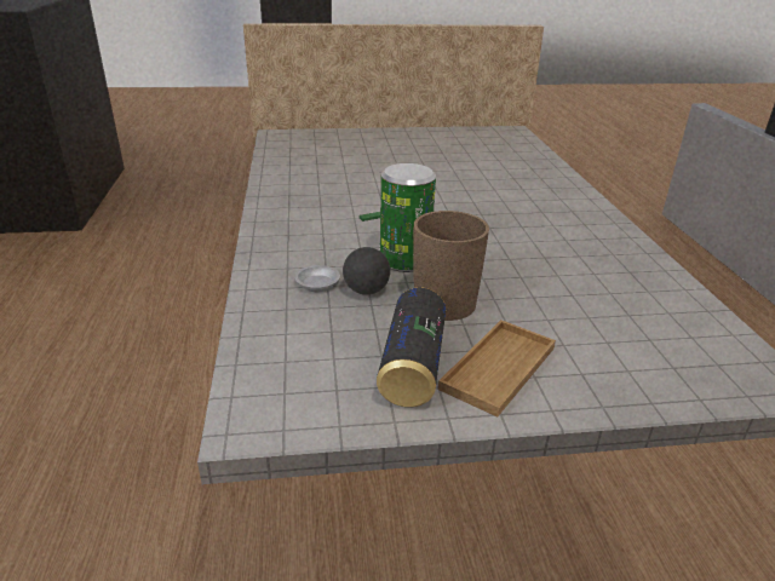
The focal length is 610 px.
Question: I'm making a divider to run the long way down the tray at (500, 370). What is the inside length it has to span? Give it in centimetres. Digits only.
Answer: 12

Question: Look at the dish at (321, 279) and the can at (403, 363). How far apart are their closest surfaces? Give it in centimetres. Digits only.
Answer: 10

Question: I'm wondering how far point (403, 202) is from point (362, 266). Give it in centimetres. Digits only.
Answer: 10

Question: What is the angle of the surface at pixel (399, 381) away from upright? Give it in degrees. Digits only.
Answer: 0

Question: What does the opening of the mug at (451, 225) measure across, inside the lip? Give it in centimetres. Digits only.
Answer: 7

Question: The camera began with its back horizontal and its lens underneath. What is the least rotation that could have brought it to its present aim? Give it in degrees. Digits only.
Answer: 59

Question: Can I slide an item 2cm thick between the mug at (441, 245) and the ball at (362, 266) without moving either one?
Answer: Yes.

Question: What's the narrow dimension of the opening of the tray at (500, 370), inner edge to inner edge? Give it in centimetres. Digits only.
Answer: 6

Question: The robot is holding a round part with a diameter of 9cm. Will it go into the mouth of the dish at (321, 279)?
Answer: No.

